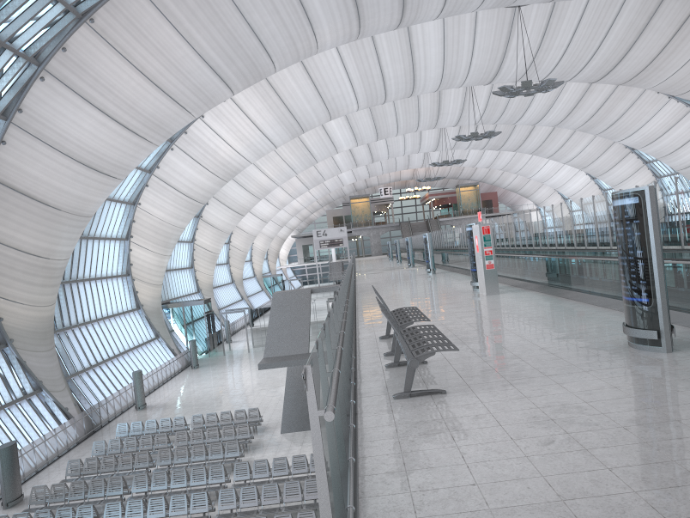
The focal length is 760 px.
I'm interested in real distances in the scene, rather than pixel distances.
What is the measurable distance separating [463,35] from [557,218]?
84.4ft

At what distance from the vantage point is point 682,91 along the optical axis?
51.1m

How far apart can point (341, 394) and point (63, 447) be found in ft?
87.7

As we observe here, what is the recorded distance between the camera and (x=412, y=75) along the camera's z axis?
157 ft

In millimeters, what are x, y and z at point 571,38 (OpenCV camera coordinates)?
(13781, -13441, 45637)

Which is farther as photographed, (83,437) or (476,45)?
(476,45)

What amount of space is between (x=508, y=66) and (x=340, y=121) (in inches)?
739

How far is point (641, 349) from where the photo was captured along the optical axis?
8753 mm

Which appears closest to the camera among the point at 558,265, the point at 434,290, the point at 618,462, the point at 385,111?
the point at 618,462

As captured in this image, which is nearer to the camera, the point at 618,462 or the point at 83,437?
the point at 618,462

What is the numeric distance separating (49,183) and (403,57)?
2358cm

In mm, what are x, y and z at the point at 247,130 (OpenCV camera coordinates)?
(-5988, -7940, 47086)

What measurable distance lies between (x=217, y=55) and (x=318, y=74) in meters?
16.2

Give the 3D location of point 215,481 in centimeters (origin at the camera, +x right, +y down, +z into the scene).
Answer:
(-360, 621, 2155)

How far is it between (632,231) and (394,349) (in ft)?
12.0

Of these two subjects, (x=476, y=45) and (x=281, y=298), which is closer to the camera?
(x=281, y=298)

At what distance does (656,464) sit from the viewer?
4.69 m

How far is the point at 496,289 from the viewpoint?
19.2 m

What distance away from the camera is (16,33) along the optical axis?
930 inches

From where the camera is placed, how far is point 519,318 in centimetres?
1337

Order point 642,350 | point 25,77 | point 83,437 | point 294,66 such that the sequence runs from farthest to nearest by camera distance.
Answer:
1. point 294,66
2. point 83,437
3. point 25,77
4. point 642,350

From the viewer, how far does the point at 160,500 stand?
19.3m

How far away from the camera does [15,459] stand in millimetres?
23558
